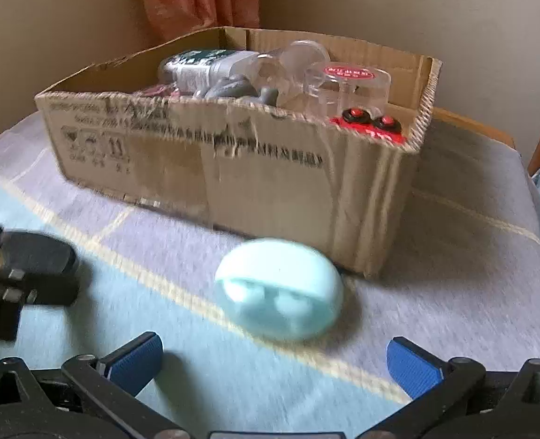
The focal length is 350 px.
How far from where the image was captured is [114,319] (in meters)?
0.158

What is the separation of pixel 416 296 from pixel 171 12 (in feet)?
2.349

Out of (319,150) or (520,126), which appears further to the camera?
(520,126)

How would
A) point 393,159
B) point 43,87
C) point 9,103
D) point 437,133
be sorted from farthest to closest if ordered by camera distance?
1. point 43,87
2. point 9,103
3. point 437,133
4. point 393,159

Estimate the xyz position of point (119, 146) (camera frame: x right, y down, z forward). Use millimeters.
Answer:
(-90, -46, 194)

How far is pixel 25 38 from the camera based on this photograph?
18.01 inches

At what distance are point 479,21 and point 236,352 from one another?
85.4 centimetres

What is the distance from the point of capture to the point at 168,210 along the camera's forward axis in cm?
21.1

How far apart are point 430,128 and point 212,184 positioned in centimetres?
25.1

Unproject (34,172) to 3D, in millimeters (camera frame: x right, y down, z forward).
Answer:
(-214, -49, 266)

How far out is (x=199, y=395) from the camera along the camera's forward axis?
0.131 meters

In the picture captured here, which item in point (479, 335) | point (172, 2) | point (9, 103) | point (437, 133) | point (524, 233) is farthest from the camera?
point (172, 2)

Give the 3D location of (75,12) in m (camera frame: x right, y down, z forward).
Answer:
(-0.380, -0.421, 0.524)

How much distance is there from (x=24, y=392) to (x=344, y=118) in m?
0.218

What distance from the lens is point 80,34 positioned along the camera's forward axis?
55.7 centimetres

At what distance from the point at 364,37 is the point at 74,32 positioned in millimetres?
667

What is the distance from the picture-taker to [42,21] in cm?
47.2

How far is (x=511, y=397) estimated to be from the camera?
57 mm

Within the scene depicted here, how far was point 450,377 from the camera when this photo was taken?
0.240 feet

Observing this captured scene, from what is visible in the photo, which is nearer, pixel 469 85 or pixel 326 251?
pixel 326 251

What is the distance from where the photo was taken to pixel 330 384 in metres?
0.135

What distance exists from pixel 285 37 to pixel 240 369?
0.341m

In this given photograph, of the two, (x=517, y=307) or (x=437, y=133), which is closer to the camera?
(x=517, y=307)
